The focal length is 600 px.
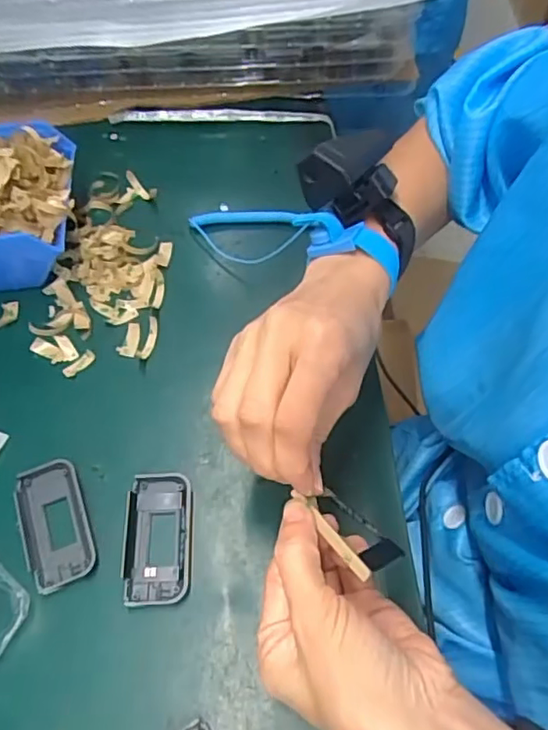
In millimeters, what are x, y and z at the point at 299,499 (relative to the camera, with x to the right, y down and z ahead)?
(12, 65, 290)

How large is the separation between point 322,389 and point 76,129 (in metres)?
0.426

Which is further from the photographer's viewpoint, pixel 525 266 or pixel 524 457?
pixel 525 266

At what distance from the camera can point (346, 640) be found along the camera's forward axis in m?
0.245

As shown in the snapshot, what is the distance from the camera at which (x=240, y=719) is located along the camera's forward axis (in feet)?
1.023

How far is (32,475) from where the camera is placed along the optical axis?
1.235 ft

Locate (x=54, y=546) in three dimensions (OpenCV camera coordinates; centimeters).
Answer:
(-13.1, 10.8, 35.5)

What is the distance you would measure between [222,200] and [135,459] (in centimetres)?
25.5

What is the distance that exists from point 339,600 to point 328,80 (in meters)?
0.460

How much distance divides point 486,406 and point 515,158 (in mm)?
149

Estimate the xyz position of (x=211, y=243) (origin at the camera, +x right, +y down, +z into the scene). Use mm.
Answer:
(-51, -98, 482)

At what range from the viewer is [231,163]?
0.535 m

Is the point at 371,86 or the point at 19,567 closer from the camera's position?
the point at 19,567

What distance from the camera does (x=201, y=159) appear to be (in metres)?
0.537

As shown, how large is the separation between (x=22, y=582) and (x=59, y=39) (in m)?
0.425

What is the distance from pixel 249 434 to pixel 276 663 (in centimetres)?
10.3

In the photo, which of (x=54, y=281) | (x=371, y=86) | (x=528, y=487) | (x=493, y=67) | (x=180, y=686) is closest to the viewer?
(x=528, y=487)

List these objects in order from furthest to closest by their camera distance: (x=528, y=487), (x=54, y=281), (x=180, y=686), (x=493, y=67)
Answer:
(x=54, y=281) → (x=493, y=67) → (x=180, y=686) → (x=528, y=487)

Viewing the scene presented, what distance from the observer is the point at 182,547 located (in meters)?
0.353

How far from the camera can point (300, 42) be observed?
50.9 centimetres

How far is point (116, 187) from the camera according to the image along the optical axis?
1.687ft

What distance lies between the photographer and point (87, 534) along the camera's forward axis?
0.360 m

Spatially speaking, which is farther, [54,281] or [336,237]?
[54,281]
